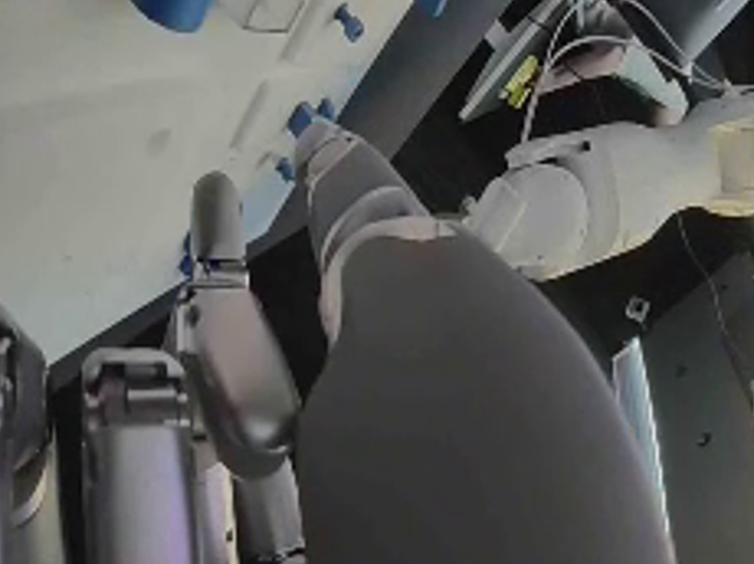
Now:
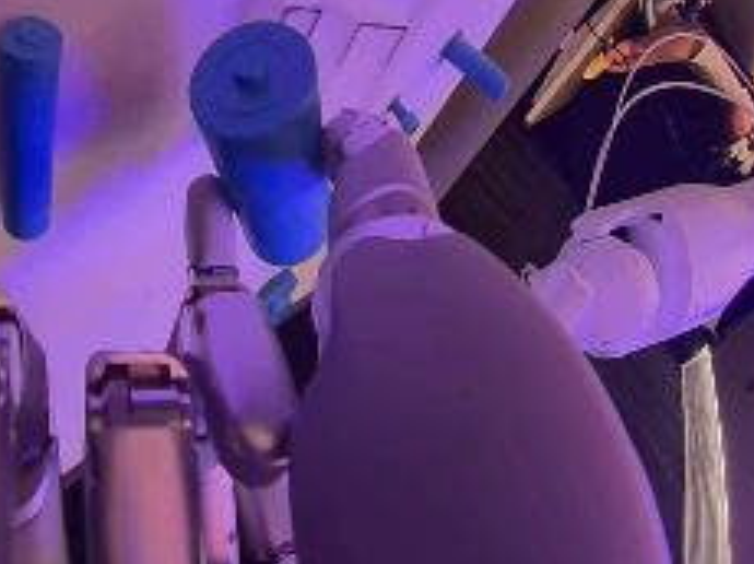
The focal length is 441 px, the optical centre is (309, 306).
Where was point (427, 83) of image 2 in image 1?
[373, 1]
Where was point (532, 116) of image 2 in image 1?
[466, 114]
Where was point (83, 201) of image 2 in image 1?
[60, 2]
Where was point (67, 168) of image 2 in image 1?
out of view
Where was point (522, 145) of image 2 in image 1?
[455, 145]
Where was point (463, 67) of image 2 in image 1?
out of view
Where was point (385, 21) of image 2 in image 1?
out of view
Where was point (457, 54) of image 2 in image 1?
out of view
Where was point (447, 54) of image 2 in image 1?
out of view
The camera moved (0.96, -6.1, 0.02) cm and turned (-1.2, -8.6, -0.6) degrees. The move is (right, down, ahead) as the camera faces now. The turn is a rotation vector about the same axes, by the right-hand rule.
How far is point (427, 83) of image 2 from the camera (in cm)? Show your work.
Match in image 1: (373, 1)
Lens distortion: too large to triangulate
Depth by eye ≈ 27.7 cm
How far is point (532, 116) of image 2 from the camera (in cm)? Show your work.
Match in image 1: (466, 114)
Lens distortion: too large to triangulate
Depth by eye ≈ 190.0 cm
